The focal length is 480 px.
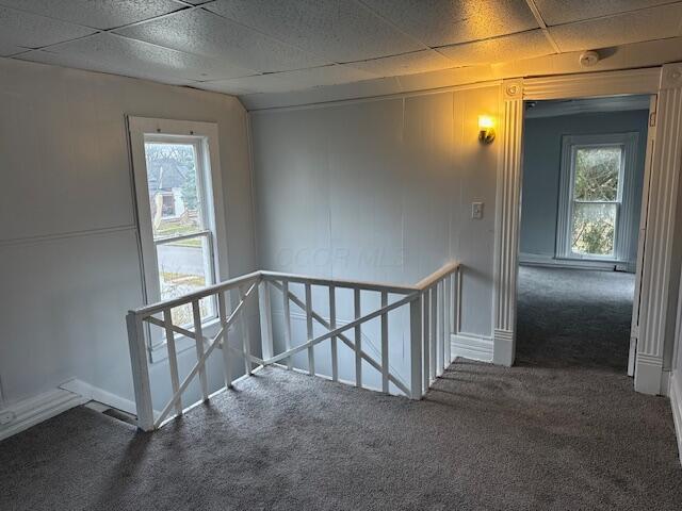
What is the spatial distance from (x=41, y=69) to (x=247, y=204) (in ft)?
6.47

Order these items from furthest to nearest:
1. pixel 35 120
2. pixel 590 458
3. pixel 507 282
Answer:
pixel 507 282 → pixel 35 120 → pixel 590 458

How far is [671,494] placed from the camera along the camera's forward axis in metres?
2.10

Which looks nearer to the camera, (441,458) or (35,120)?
(441,458)

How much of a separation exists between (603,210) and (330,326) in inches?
210

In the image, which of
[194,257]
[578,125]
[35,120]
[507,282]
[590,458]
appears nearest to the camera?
[590,458]

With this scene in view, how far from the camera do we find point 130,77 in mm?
3340

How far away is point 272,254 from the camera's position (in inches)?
180

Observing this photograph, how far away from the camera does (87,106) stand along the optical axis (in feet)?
10.3

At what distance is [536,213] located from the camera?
7.28 meters

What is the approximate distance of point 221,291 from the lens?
3.09 meters

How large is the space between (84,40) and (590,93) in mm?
2884

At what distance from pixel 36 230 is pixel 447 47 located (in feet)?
8.57

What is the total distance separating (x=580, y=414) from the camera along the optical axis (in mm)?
2770

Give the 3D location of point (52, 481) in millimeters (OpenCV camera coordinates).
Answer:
(-1364, 1071, 2277)

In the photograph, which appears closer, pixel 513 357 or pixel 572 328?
pixel 513 357

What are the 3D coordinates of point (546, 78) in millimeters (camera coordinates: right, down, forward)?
(1307, -1130, 3066)

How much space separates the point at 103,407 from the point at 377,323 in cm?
213

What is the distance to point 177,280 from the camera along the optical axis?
3.93m

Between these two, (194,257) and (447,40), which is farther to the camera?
(194,257)

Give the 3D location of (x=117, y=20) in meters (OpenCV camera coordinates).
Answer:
(-0.97, -1.03, 2.10)

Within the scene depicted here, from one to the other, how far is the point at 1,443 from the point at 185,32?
238 cm

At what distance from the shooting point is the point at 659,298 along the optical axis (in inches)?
115
